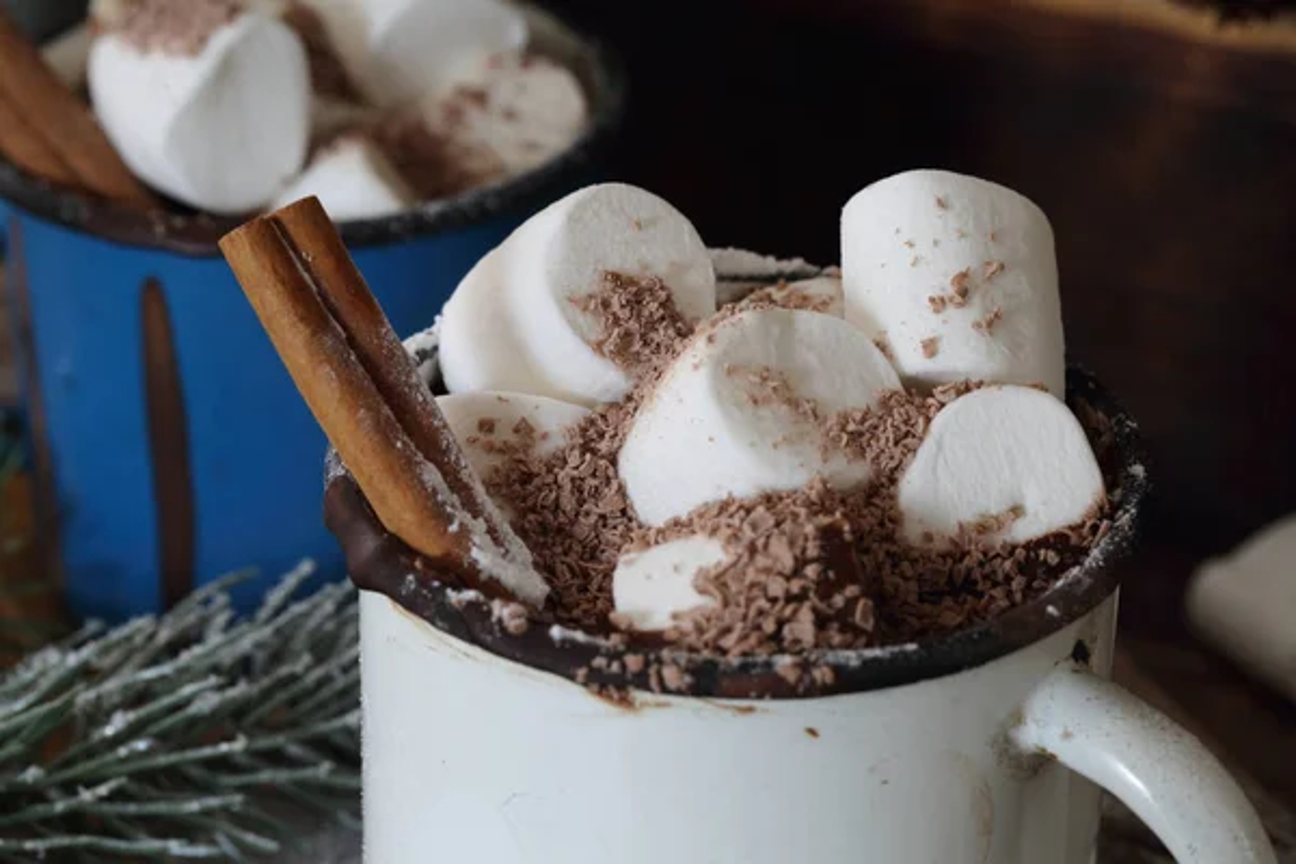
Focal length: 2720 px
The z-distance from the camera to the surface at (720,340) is 0.29 meters.
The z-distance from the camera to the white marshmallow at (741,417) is 0.28 meters.
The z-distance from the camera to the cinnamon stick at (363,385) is 0.29 meters.
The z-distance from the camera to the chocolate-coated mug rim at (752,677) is 0.27 meters.
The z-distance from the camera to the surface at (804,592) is 0.27 meters.
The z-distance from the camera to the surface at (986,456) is 0.29 meters.
